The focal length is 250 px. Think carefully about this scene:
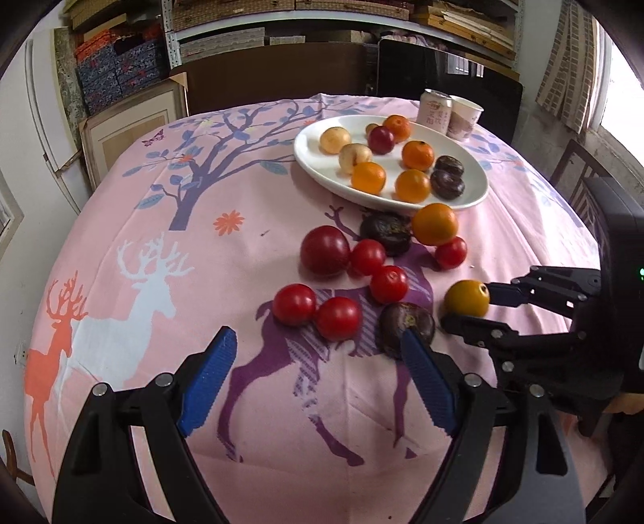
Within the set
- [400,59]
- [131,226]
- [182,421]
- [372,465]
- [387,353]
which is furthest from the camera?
[400,59]

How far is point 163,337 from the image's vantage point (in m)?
0.16

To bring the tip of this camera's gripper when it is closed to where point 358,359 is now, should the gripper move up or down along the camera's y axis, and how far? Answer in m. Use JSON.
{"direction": "down", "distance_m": 0.029}

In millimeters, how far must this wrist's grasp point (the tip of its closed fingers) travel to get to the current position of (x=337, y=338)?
32

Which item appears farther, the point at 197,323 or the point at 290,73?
the point at 290,73

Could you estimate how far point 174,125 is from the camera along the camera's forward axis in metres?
0.43

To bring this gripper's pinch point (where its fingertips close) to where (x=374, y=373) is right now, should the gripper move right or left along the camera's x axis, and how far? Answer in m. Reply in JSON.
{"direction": "right", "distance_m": 0.038}

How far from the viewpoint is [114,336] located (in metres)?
0.15

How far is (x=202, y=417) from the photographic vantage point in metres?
0.07

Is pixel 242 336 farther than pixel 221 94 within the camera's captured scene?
No

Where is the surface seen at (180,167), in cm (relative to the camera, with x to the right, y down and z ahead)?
(-21.2, -15.1, 31.7)

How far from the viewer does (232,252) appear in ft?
0.70

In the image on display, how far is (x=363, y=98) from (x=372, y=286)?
1.805ft

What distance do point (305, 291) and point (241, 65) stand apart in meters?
1.12

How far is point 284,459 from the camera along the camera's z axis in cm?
11.7

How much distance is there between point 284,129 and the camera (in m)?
0.39

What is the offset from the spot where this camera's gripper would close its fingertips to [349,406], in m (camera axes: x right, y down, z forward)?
(0.020, 0.056, 0.009)

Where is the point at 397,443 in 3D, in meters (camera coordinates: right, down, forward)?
(0.050, 0.113, 0.123)

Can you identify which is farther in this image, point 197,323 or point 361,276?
point 361,276

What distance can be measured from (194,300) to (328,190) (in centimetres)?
17.9

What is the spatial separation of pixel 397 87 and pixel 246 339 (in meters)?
1.18

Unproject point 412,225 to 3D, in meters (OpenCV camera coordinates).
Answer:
(0.078, -0.033, 0.195)

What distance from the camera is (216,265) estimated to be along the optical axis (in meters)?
0.21

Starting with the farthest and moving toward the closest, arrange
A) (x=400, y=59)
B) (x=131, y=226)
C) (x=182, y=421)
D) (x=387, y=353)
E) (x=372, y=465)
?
(x=400, y=59) > (x=131, y=226) > (x=387, y=353) > (x=372, y=465) > (x=182, y=421)

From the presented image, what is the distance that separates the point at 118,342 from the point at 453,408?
0.23 meters

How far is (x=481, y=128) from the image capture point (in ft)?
1.46

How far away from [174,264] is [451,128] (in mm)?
518
